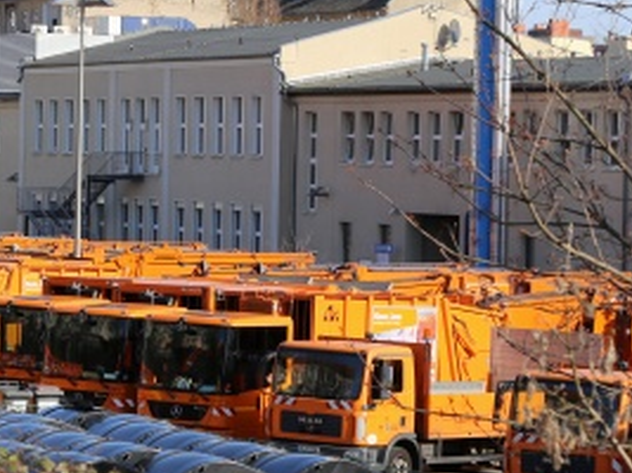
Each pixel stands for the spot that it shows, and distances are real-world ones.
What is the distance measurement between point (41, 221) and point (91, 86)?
469cm

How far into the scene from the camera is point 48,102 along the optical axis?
78.6 meters

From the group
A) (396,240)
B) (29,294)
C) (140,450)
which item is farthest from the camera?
(396,240)

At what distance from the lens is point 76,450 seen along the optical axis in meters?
19.9

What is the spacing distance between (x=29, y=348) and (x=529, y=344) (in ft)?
94.0

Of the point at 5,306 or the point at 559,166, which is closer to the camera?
the point at 559,166

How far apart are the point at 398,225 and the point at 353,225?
210 cm

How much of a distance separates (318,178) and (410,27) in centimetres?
684

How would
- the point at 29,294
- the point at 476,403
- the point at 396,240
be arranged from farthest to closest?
the point at 396,240 → the point at 29,294 → the point at 476,403

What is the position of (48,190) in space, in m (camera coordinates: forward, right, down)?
(78.54, -8.62, -1.49)

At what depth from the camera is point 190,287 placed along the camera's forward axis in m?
38.7

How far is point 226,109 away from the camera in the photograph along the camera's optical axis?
70.0 meters

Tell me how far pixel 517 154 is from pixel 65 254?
4039cm

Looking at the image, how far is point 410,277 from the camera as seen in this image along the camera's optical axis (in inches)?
1585

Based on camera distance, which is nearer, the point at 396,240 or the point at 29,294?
the point at 29,294

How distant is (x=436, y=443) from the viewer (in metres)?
34.7

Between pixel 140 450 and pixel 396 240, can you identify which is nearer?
pixel 140 450

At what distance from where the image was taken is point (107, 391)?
37.2m

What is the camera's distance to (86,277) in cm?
4102

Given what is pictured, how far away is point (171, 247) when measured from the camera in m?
52.5

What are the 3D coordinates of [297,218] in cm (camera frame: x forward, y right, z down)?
(6719, -52, -49)

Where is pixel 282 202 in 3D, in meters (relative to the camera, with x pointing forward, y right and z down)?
(67.73, -0.92, -0.95)

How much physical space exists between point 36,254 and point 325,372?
17262 mm
